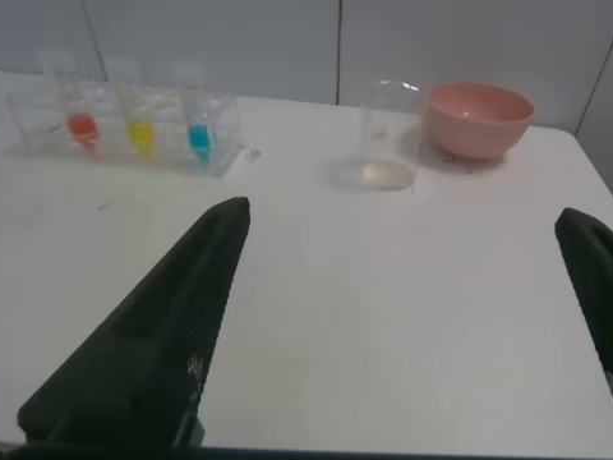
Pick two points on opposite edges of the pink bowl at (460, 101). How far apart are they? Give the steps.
True size: about 13.4 cm
Opposite edges: (424, 120), (531, 120)
Apparent size = 531 - 424 = 107 px
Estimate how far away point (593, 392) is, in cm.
30.5
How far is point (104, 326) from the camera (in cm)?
7.6
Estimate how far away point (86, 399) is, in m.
0.063
